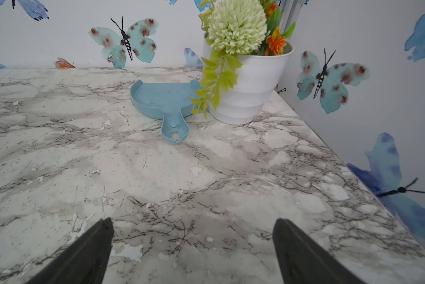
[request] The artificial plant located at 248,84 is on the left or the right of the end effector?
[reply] Hmm, right.
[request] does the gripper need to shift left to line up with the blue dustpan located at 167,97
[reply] yes
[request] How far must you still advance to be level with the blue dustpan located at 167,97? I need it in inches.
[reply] Estimated 10.8 in.
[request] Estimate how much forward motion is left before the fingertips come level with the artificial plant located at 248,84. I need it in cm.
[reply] Something like 16.9 cm.
